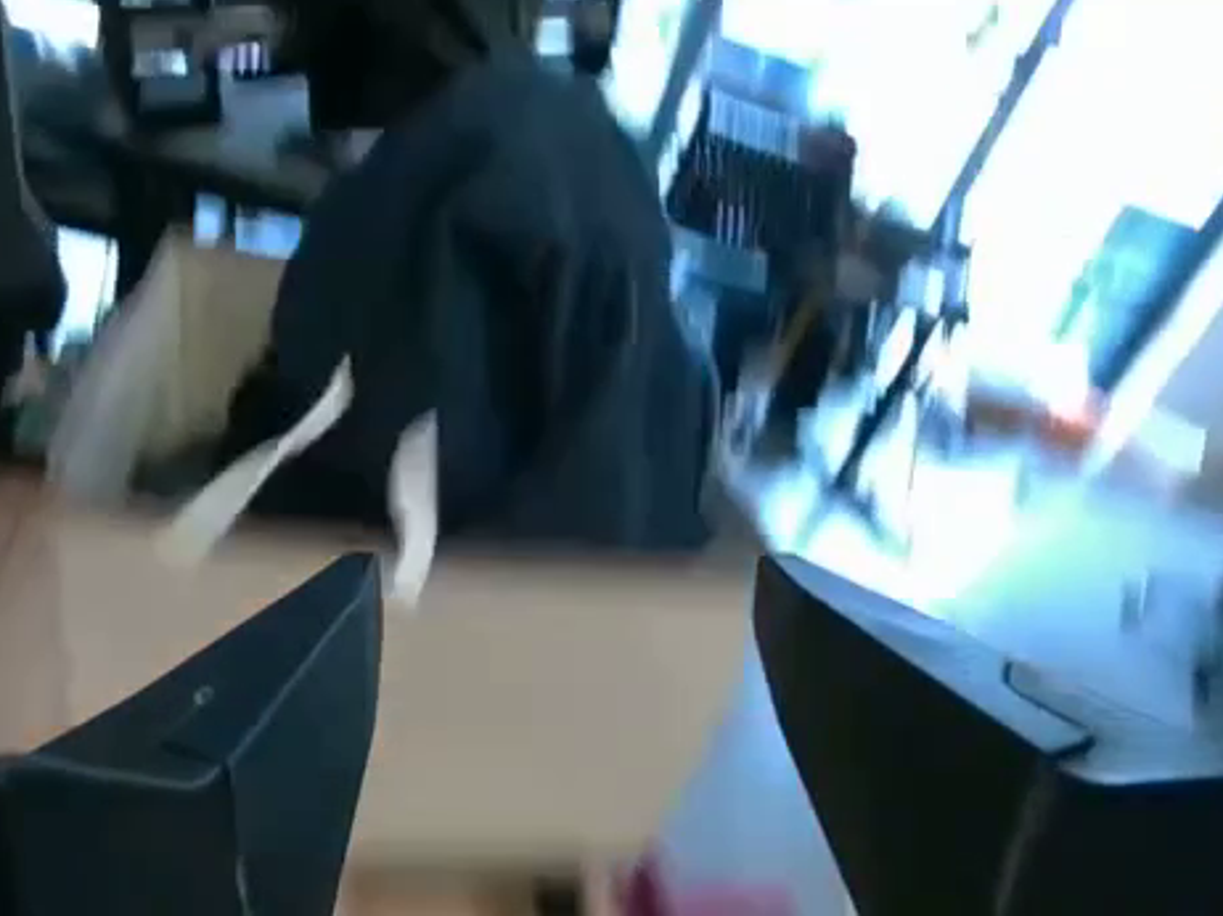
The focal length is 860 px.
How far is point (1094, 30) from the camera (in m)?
3.257
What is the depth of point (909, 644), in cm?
7.9
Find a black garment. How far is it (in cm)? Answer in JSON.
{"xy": [522, 271], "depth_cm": 29.6}
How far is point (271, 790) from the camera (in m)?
0.067
